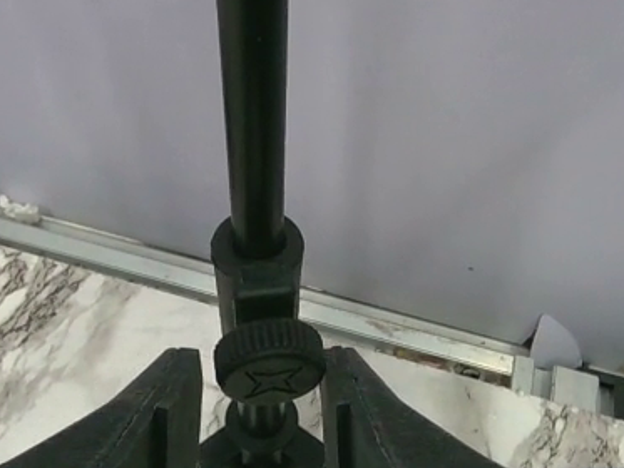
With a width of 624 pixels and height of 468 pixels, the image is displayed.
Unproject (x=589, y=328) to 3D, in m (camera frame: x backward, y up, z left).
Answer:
(-0.315, -0.045, -0.132)

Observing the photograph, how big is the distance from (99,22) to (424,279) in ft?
0.587

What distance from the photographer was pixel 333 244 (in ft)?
1.008

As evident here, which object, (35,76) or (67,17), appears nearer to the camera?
(67,17)

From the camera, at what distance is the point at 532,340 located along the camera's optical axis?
1.061ft

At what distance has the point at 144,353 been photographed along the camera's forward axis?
27.4 centimetres

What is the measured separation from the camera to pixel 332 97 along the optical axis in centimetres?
23.4

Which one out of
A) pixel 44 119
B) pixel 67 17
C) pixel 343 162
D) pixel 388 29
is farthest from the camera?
pixel 44 119

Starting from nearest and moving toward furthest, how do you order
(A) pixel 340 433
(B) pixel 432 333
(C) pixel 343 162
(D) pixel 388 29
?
(A) pixel 340 433, (D) pixel 388 29, (C) pixel 343 162, (B) pixel 432 333

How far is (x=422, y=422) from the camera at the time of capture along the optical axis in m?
0.097

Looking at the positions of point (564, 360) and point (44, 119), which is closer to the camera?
point (44, 119)

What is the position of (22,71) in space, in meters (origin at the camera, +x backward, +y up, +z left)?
(-0.263, 0.065, 0.116)

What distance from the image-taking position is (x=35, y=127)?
29.1 cm

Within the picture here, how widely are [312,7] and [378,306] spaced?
0.569 ft

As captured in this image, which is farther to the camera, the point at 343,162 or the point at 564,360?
the point at 564,360

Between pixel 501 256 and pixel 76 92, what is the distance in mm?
190

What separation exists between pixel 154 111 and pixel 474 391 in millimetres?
176

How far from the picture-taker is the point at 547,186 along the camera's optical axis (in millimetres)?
246

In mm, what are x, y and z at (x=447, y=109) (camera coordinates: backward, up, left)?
(-227, 42, -46)

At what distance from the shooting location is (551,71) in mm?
205

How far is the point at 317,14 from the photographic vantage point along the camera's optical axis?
208 mm

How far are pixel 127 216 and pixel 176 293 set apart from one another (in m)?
0.059

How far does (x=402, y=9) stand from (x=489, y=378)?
18.0 cm
